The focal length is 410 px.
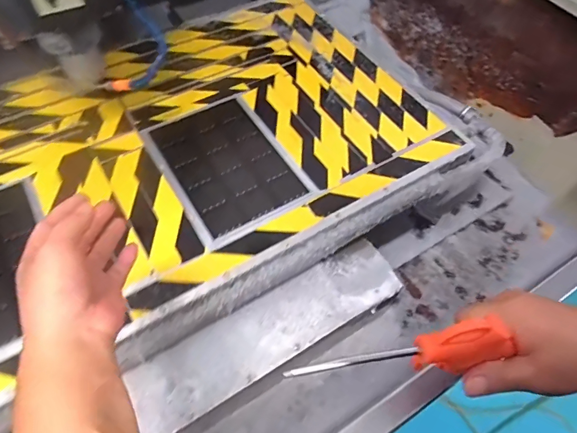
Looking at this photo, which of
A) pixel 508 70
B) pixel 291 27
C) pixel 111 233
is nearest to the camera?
pixel 111 233

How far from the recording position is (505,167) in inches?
36.84

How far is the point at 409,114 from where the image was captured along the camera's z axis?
772 mm

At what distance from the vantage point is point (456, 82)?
97.6 cm

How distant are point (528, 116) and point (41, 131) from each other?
0.948m

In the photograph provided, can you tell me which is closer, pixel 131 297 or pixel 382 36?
pixel 131 297

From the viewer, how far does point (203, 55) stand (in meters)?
0.857

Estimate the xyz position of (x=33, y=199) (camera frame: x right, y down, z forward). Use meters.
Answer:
(-0.403, -0.026, 0.654)

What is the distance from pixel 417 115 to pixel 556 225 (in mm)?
391

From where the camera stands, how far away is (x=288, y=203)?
25.99 inches

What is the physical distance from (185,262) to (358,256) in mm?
274

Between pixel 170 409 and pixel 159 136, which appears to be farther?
pixel 159 136

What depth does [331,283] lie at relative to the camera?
0.644 m

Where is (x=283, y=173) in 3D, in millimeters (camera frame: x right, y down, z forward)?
(-8, -72, 695)

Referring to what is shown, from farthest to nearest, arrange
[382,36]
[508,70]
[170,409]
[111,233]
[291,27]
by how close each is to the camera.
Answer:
[382,36] → [291,27] → [508,70] → [170,409] → [111,233]

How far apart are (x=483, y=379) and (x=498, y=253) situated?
0.609 m

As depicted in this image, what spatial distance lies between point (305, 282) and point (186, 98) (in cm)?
41.8

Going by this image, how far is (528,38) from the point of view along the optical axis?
2.644 ft

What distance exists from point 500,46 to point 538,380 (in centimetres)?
73.1

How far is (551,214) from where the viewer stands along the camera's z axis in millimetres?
881

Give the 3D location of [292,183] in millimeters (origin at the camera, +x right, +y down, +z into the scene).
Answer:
(7, -55, 683)

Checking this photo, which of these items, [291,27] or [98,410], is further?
[291,27]

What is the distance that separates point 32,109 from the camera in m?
0.752
